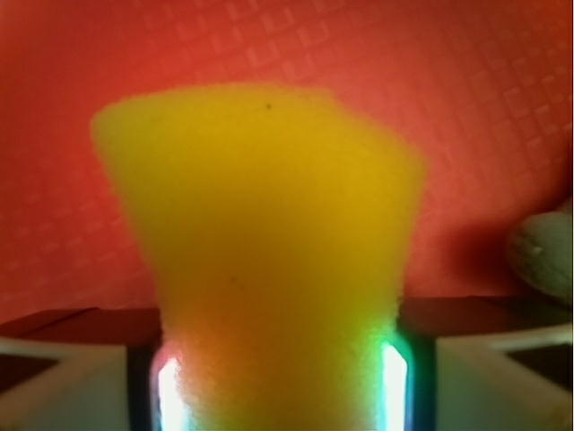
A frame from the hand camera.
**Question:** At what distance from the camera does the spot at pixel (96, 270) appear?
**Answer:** approximately 9.2 centimeters

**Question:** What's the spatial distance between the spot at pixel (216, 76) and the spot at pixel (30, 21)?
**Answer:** approximately 7.4 centimeters

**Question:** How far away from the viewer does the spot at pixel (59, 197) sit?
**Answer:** approximately 9.3 centimeters

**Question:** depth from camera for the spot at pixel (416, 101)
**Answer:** approximately 9.1 centimeters

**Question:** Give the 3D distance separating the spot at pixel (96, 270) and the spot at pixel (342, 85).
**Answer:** approximately 9.8 centimeters

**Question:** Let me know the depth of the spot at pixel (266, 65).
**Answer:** approximately 9.2 centimeters

